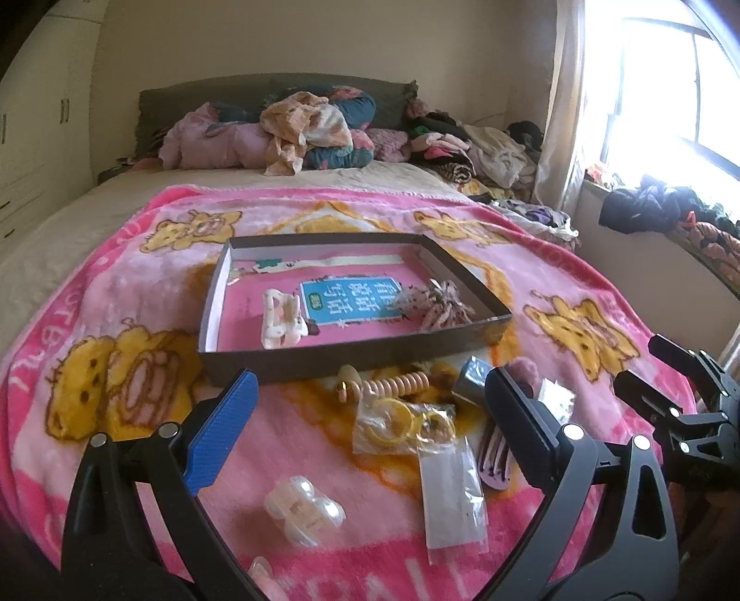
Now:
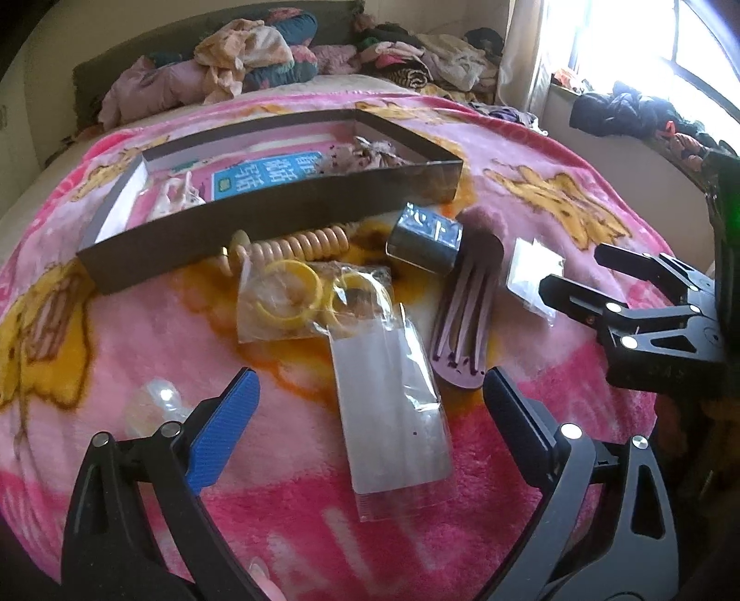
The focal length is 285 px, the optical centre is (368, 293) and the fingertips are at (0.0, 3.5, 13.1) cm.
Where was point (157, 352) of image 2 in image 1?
[280, 451]
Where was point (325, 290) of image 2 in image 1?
[416, 424]
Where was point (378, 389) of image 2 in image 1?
[448, 490]
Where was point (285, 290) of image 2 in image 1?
[390, 422]
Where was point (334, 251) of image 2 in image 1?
[418, 390]
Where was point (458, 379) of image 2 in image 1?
[494, 483]
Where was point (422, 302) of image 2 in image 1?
[473, 429]
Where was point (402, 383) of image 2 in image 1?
[463, 486]
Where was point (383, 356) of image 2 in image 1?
[452, 470]
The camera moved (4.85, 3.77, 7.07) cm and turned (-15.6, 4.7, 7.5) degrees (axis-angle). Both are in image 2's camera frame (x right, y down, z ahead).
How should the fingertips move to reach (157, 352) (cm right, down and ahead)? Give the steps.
Match in image 1: (280, 451)
Lens distortion: too large to triangulate
Depth by eye ≈ 11.9 cm
Right of the camera ≈ -11.4 cm
Down from the camera ≈ 3.1 cm
From the fingertips = (right, down, depth) - fingertips = (-11.4, 3.1, 11.9) - (0.0, 3.5, 13.1) = (-11.4, -0.4, -1.2) cm
Between the fingers? no
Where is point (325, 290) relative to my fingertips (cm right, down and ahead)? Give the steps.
Match in image 1: (416, 424)
Lens distortion: too large to triangulate
Depth by eye ≈ 14.1 cm
Right of the camera = (x - centre x) · depth / focal length = (325 - 368) · 14.1 / 285 = -2.1 cm
Down from the camera = (y - centre y) · depth / focal length = (290 - 293) · 14.1 / 285 = -0.1 cm
From the fingertips = (right, down, depth) - fingertips = (-2.1, -0.1, 14.1) - (0.0, 3.5, 13.1) = (-2.1, -3.6, 1.0) cm
Between the fingers? no
